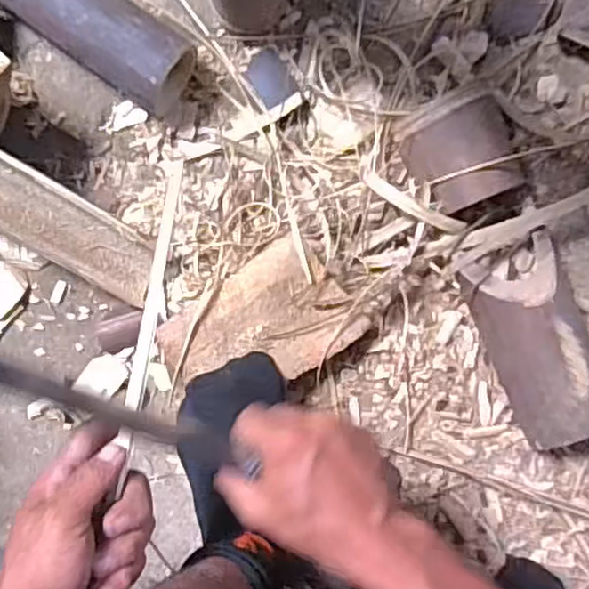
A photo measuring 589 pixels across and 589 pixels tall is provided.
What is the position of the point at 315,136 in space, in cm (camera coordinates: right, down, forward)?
(1.2, -13.8, 65.6)

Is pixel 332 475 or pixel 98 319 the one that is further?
pixel 98 319

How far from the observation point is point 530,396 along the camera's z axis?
1.955ft

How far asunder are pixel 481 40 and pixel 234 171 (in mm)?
234

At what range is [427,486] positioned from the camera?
63.4cm

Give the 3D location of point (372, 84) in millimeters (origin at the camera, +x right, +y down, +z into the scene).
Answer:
(60, -175, 641)

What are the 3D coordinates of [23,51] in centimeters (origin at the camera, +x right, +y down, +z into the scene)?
(-26.8, -23.3, 65.8)

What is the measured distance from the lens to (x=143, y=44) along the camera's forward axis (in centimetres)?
59.2

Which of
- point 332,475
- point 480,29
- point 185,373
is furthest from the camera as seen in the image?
point 480,29

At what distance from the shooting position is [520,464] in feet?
2.103

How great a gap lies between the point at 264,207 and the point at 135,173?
130 mm

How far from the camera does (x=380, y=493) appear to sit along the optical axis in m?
0.401

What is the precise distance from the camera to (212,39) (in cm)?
65.9

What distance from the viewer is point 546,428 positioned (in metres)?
0.594

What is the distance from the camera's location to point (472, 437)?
642 millimetres

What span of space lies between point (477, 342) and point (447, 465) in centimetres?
11.8

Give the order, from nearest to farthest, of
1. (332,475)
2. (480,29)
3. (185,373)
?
(332,475), (185,373), (480,29)

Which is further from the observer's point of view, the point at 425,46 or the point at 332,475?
the point at 425,46

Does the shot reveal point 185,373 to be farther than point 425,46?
No

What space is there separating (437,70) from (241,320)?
10.87 inches

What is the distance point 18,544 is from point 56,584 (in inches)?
1.30

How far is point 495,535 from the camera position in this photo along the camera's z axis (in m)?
0.630

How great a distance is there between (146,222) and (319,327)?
0.201 m
